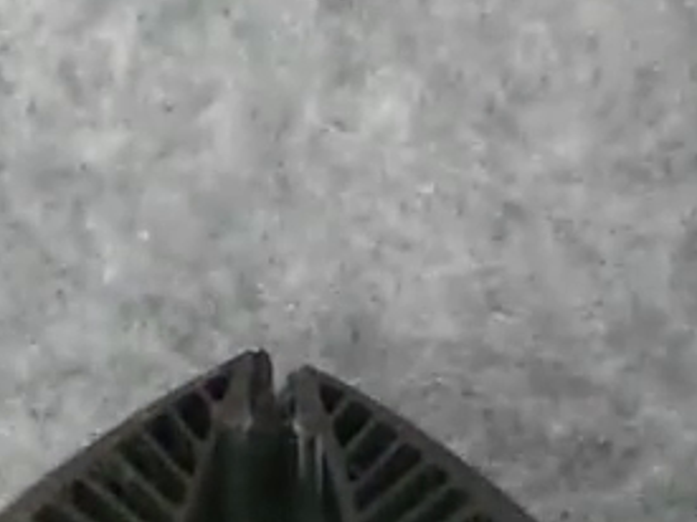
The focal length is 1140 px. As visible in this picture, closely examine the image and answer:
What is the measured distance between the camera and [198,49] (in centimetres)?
13.3

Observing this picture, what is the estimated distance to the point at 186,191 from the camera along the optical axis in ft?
0.43

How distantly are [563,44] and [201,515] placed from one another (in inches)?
2.80

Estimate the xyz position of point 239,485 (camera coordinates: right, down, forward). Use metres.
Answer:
(-0.011, 0.022, 0.114)

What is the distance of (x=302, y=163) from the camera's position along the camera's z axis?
0.439ft

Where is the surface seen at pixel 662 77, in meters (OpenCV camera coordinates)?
(0.039, -0.023, 0.139)

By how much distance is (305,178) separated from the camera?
0.13m

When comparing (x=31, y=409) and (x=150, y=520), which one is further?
(x=31, y=409)

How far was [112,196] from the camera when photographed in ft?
0.43

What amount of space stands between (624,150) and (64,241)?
67mm

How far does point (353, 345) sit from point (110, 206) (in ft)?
0.11

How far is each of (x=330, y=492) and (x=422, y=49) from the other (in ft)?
0.18

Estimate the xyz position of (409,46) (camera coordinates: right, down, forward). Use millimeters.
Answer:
(7, -26, 136)

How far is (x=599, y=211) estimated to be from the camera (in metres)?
0.14

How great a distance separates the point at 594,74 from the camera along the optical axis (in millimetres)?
138

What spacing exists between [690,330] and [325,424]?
50 mm

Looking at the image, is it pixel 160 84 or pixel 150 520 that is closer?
pixel 150 520

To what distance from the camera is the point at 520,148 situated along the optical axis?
137mm

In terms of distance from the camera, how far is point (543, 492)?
0.14 meters

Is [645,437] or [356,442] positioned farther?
[645,437]
